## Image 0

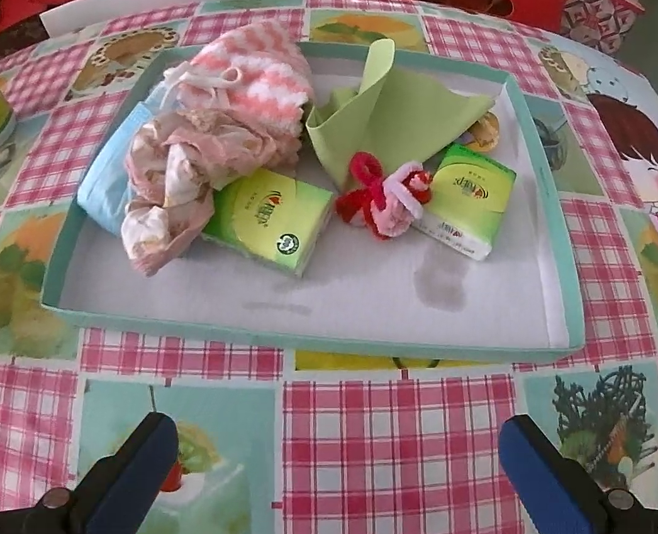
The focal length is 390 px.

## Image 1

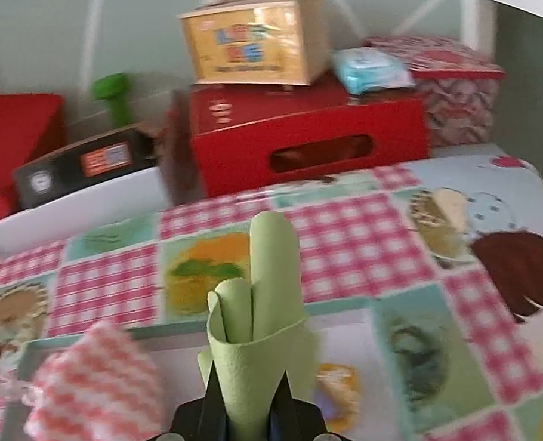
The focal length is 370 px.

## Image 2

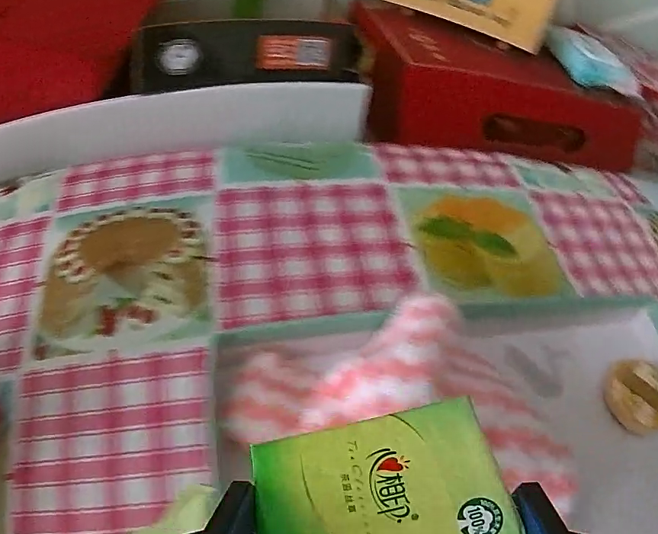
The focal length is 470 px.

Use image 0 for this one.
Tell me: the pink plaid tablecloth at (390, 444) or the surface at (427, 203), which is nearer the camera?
pink plaid tablecloth at (390, 444)
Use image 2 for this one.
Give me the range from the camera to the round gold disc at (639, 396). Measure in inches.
9.0
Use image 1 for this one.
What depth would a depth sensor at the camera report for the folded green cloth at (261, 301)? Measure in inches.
4.7
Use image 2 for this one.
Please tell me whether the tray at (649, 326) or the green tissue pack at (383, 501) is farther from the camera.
tray
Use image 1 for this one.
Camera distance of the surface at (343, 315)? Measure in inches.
10.3
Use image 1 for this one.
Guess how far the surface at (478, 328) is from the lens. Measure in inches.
9.8
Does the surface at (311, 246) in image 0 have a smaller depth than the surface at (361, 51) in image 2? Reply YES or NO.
YES
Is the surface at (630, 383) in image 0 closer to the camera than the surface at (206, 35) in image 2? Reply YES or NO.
YES
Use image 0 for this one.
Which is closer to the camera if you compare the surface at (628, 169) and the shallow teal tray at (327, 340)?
shallow teal tray at (327, 340)
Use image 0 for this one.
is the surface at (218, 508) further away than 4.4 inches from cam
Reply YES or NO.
YES
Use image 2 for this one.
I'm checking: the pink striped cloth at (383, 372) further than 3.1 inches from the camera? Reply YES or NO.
YES
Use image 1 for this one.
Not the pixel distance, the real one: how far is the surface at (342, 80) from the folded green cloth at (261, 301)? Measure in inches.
19.2
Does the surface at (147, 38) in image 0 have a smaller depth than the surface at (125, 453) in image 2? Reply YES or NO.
NO
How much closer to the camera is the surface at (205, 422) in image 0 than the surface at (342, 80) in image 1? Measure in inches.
13.9
